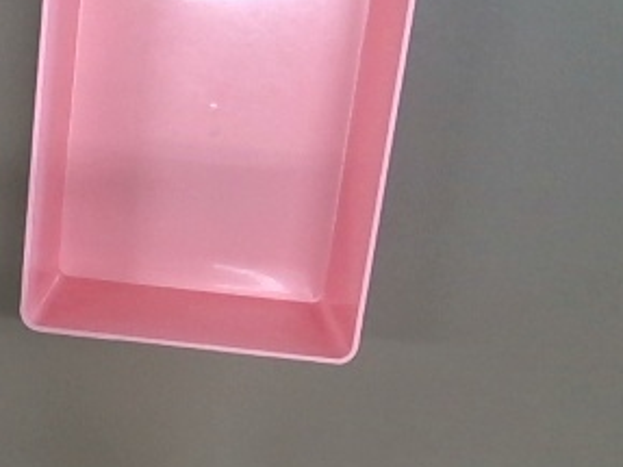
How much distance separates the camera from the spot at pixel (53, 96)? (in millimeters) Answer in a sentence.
The picture puts the spot at pixel (53, 96) at a depth of 575 millimetres.
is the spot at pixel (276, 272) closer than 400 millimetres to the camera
no
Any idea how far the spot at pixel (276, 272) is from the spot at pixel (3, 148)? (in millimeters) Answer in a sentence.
The straight-line distance between the spot at pixel (276, 272) and the spot at pixel (3, 148) is 242 millimetres.
